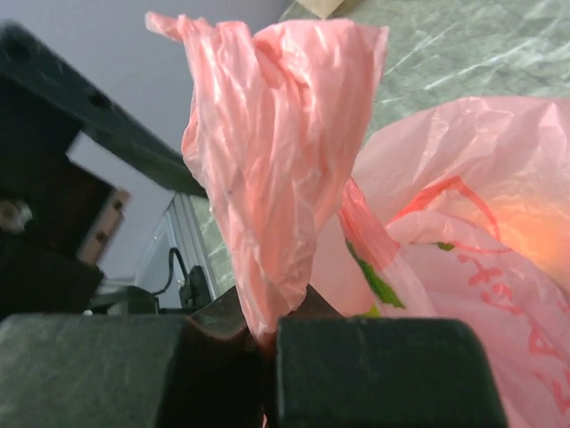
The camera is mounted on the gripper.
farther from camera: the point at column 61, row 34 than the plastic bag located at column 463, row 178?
yes
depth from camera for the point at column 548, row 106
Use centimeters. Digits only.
20.5
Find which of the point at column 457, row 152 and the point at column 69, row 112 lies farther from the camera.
point at column 457, row 152
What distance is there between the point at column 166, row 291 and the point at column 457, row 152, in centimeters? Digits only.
55.9
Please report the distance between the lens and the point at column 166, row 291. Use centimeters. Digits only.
63.8
